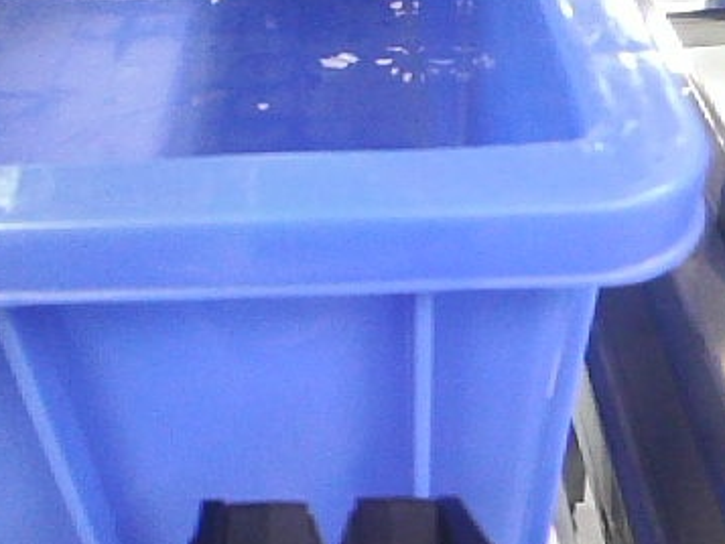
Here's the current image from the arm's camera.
Depth reading at the spot at [577, 114]? Answer: around 16.5 cm
Length of the straight line joining the spot at [382, 291] and the spot at [577, 114]? Answer: around 4.5 cm
Could you work out the distance between the spot at [167, 360] and the spot at [155, 490]? Answer: around 3.7 cm
Which is farther out, the spot at [232, 218] or the spot at [80, 372]? Answer: the spot at [80, 372]
Give me the direct distance from the spot at [496, 492] to the spot at [80, 372]. Answer: around 8.4 cm
